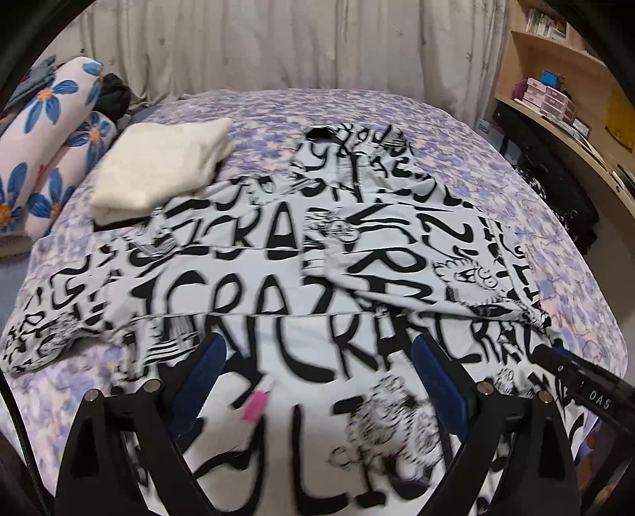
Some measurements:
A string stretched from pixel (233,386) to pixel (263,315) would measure 8.2 cm.
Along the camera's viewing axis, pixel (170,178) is 32.8 cm out.
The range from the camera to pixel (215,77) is 91.8 cm.
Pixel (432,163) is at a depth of 52.8 cm.
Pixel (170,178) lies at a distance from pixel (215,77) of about 109.7 cm.
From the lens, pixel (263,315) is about 25.2 cm away.
